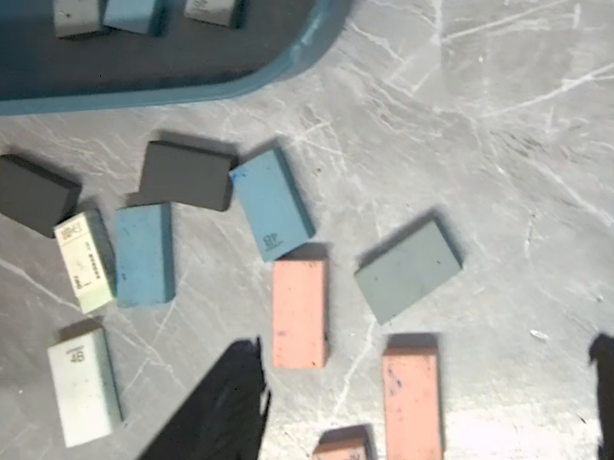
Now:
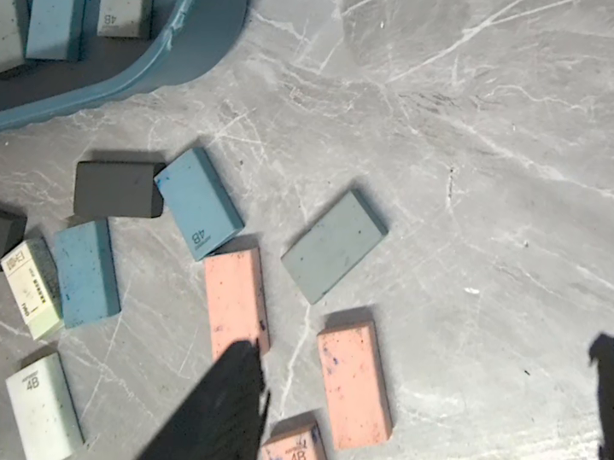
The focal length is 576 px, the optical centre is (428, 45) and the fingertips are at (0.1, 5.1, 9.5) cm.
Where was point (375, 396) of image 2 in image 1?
[434, 422]
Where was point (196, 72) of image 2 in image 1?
[291, 75]
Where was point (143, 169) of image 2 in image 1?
[218, 160]
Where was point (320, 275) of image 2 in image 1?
[394, 297]
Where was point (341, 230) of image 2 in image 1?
[420, 256]
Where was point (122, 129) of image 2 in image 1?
[195, 114]
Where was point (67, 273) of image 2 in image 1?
[124, 252]
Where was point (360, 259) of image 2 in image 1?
[434, 287]
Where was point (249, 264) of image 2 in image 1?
[320, 274]
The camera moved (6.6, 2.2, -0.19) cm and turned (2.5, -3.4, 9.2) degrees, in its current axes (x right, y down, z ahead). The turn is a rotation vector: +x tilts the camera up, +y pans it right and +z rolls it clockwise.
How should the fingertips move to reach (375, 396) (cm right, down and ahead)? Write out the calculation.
Same point in image 1: (434, 422)
Lens distortion: small
With the camera's turn undone = (434, 422) rotated by (-2.5, 3.4, -9.2) degrees = (533, 452)
Parallax in x = 533 - 375 = 158 px
Pixels from centre = 533 - 428 = 105 px
Depth = (focal length × move right - pixels from centre × move ahead) / parallax = (576 × 6.6 - 105 × (-0.19)) / 158 = (3801.6 - (-19.95)) / 158 = 3821.55 / 158 = 24.2 cm
Right of the camera ≈ -2.2 cm
Down from the camera ≈ 13.8 cm
Offset = (right, down, depth) - fingertips = (-2.2, 13.8, 24.2) - (0.1, 5.1, 9.5) = (-2.3, 8.7, 14.7) cm
If I closed now, would that point be between the fingertips? no
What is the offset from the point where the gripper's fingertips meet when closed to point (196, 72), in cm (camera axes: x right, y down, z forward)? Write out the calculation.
Same point in image 1: (291, 75)
Lens distortion: small
With the camera's turn undone = (291, 75) rotated by (-2.5, 3.4, -9.2) degrees = (335, 118)
Parallax in x = 335 - 196 = 139 px
Pixels from centre = 335 - 428 = -93 px
Depth = (focal length × move right - pixels from centre × move ahead) / parallax = (576 × 6.6 - (-93) × (-0.19)) / 139 = (3801.6 - 17.67) / 139 = 3783.93 / 139 = 27.2 cm
Right of the camera = (x - centre x) × depth / focal length = (196 - 428) × 27.2 / 576 = -11.0 cm
Down from the camera = (y - centre y) × depth / focal length = (72 - 45) × 27.2 / 576 = 1.3 cm
Offset = (right, down, depth) - fingertips = (-11.0, 1.3, 27.2) - (0.1, 5.1, 9.5) = (-11.1, -3.8, 17.7) cm
If I closed now, would that point be between the fingertips? no
